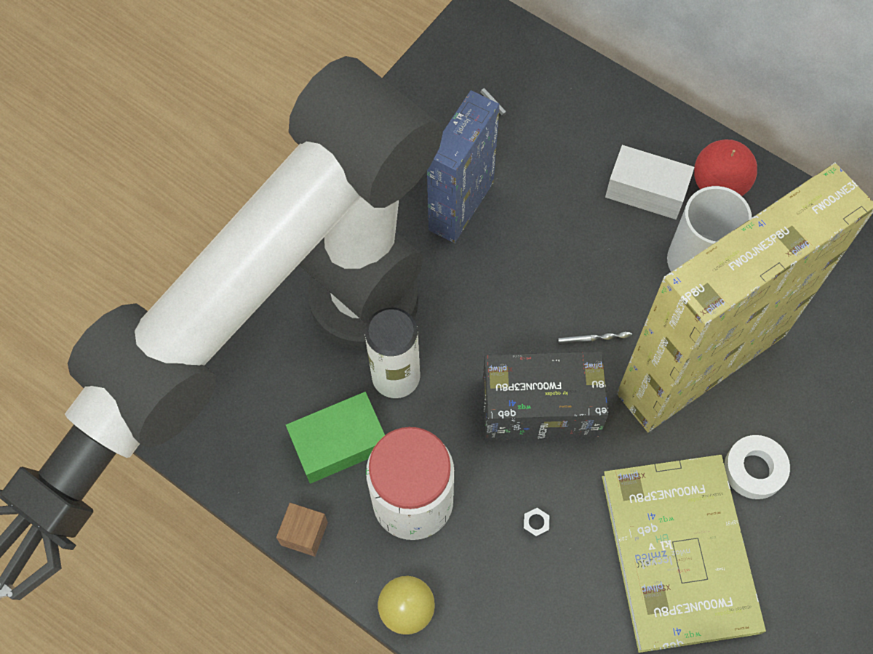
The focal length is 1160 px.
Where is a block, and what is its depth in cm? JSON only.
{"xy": [336, 437], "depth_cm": 121.6}
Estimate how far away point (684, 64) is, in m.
1.43
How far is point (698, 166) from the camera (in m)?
1.33
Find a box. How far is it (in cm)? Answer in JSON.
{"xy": [463, 166], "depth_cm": 120.9}
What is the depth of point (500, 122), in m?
1.41
